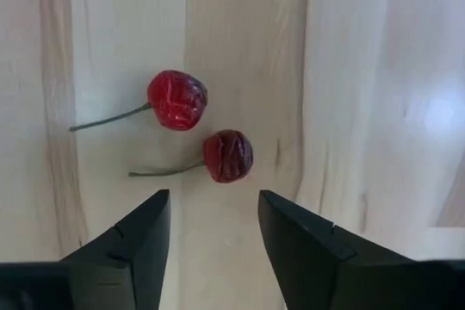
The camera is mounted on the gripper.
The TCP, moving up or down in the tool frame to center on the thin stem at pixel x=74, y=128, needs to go 24mm up.
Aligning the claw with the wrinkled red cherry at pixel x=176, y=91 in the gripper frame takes 18mm left and 41mm up.
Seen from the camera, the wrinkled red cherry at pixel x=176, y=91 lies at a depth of 102mm.
